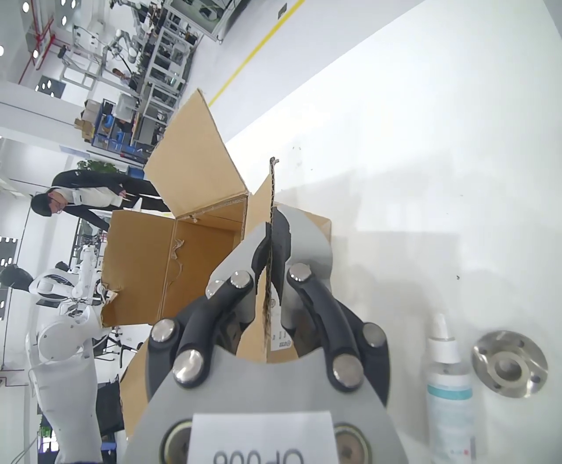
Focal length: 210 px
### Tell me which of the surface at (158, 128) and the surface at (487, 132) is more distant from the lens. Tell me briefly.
The surface at (158, 128), I'd say.

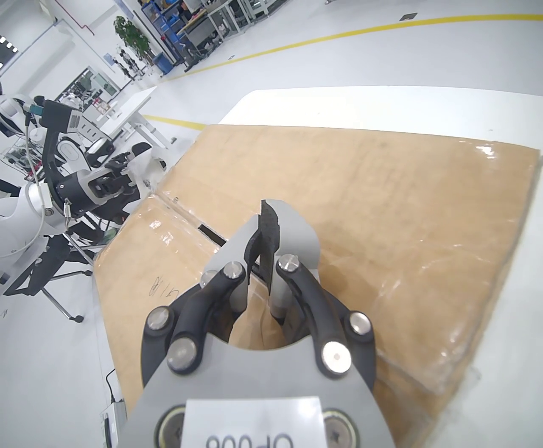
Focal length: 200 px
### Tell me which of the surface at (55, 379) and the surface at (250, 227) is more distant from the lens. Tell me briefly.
The surface at (55, 379), I'd say.

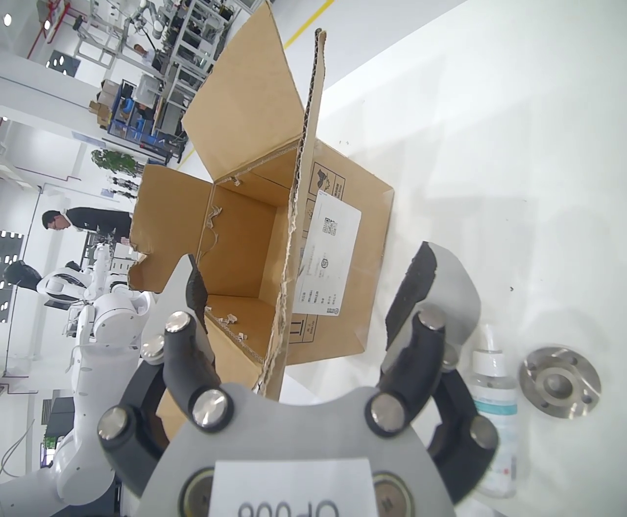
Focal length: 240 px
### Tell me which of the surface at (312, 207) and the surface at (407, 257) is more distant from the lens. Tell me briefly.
The surface at (407, 257), I'd say.

